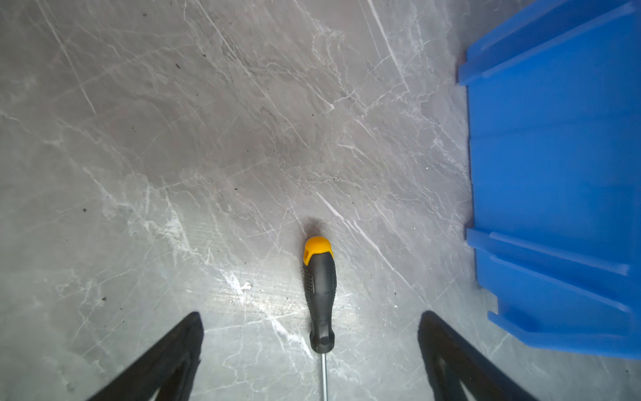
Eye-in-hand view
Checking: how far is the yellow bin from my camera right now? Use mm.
Yellow bin not found
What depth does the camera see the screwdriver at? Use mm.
169
